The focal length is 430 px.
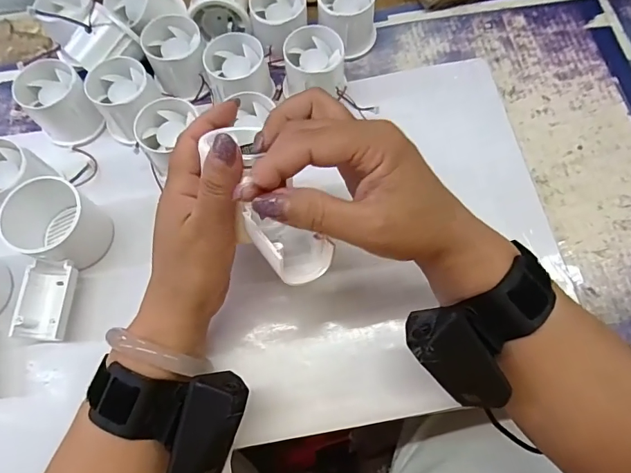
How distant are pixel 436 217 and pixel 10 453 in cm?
33.8

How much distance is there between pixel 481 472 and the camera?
0.39 meters

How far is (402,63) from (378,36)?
0.04 metres

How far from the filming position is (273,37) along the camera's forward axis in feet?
1.28

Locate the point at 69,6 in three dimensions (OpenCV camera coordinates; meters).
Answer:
(-0.228, -0.214, 0.396)

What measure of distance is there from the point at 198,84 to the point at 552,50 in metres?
0.33

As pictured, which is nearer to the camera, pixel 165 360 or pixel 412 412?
pixel 165 360

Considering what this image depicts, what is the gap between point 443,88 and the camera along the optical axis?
39.7 centimetres

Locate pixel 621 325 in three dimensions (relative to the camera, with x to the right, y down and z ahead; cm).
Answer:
(23.0, 6.7, 32.0)

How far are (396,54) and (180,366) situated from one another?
13.14 inches

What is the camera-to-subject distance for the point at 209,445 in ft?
0.80

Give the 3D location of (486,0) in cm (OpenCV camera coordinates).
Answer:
(16.8, -23.2, 41.9)

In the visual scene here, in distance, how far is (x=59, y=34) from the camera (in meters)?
0.38

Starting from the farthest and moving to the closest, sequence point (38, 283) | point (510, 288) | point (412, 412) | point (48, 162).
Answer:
point (48, 162), point (38, 283), point (412, 412), point (510, 288)

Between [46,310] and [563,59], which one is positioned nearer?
[46,310]

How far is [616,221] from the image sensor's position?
0.35 meters

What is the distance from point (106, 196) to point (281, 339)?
20.0cm

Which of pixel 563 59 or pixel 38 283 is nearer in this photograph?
pixel 38 283

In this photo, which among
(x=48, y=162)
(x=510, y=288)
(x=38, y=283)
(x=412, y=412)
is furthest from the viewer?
(x=48, y=162)

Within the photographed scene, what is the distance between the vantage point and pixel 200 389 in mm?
245

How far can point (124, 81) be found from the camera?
363 millimetres

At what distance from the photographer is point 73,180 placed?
364mm

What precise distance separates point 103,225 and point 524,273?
31.3cm
